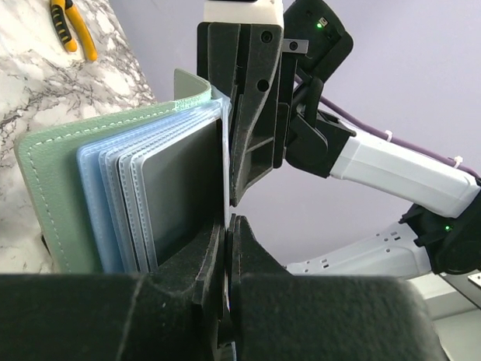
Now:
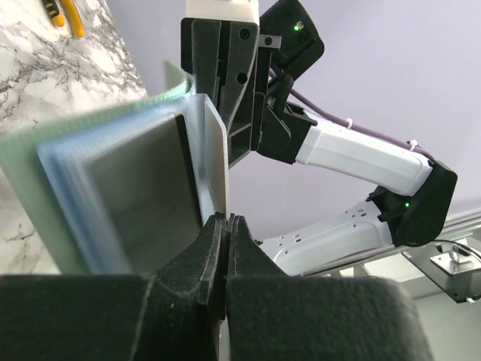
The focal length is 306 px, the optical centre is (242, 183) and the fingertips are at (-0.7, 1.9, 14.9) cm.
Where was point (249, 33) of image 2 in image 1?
[271, 35]
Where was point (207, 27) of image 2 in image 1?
[224, 30]
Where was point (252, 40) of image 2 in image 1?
[275, 43]
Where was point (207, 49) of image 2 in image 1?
[224, 54]
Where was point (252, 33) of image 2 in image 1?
[274, 36]
